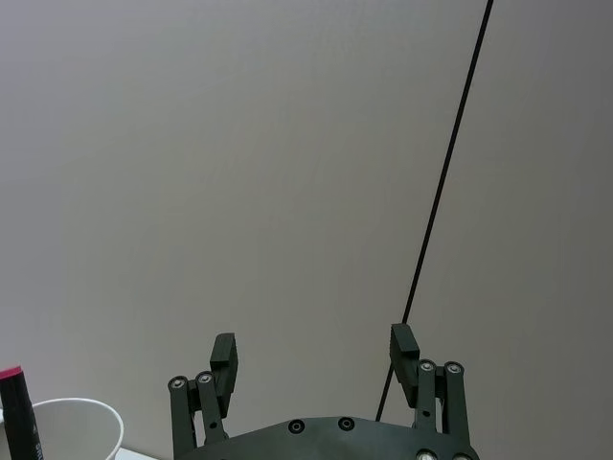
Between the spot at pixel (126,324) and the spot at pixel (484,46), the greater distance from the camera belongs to the spot at pixel (126,324).
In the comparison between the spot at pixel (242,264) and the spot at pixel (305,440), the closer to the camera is the spot at pixel (305,440).
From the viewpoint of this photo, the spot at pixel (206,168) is 337 mm away.
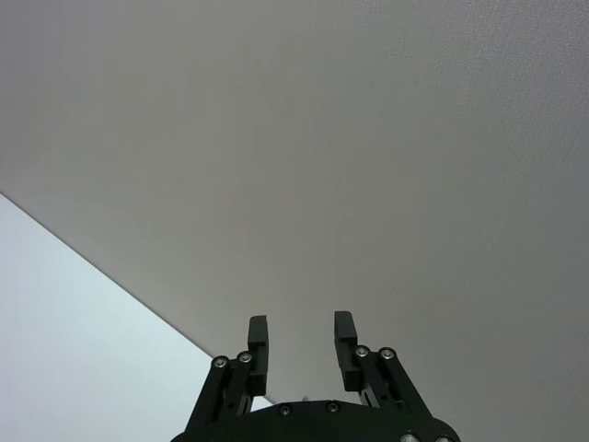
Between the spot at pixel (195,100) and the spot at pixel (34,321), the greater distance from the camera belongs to the spot at pixel (34,321).
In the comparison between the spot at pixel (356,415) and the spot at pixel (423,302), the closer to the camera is the spot at pixel (356,415).
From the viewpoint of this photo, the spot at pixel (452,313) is 219 mm away.
